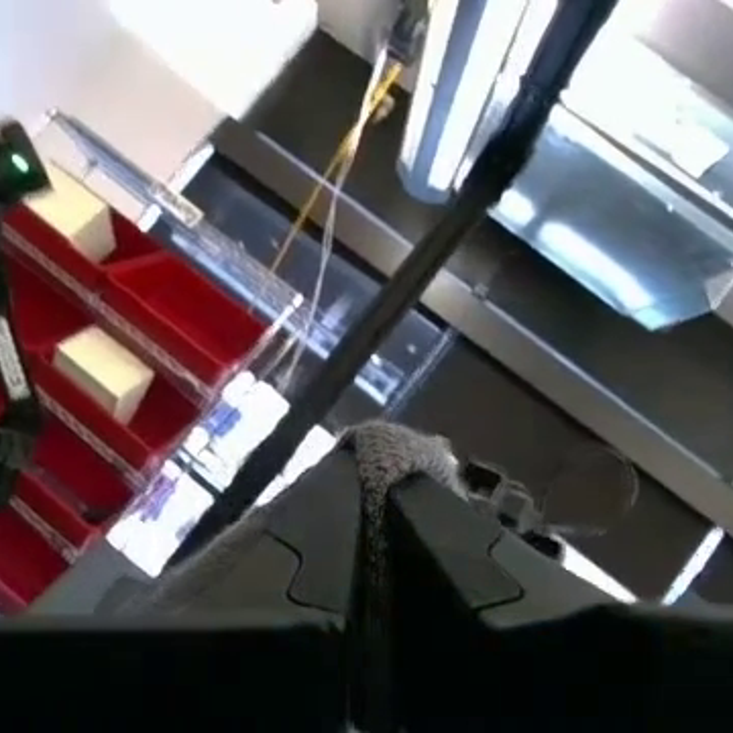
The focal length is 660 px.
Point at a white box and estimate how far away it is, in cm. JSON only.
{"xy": [108, 373], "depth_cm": 247.3}
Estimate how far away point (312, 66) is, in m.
3.94
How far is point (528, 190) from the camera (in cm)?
300.7
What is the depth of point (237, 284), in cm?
283.6
